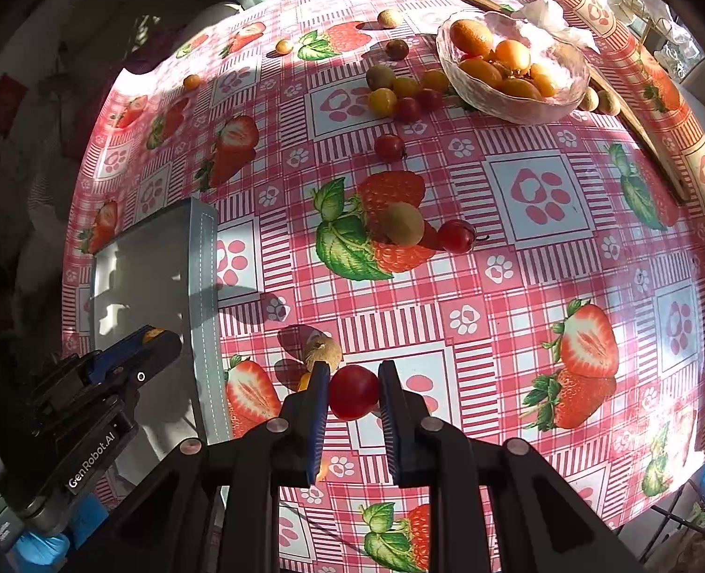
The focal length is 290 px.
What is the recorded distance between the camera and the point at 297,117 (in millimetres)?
234

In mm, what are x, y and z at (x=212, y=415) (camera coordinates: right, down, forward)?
(-109, 99, 187)

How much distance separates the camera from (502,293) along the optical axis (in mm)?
170

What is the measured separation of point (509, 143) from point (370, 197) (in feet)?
0.395

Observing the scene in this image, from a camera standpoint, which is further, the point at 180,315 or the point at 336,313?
the point at 180,315

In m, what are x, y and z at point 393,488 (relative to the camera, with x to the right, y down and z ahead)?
(0.030, 0.146, 0.170)

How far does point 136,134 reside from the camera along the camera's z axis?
332 mm

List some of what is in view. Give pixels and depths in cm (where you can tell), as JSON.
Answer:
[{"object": "green kiwi", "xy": [405, 225], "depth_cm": 17.0}, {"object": "red tomato", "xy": [456, 236], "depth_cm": 16.5}, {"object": "clear glass bowl", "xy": [513, 105]}]

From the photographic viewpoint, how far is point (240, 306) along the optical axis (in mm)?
221

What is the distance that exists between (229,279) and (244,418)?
0.383ft

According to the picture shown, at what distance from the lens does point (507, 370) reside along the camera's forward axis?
0.533 ft

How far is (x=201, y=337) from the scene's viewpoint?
7.70 inches

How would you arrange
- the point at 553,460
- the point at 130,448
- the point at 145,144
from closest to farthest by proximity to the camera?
the point at 553,460
the point at 130,448
the point at 145,144

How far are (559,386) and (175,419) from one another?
1.090 ft

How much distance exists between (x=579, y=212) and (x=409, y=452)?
20.3 cm

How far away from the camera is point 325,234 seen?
0.684ft

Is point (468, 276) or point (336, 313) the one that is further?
point (336, 313)

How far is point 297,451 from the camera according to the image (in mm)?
70
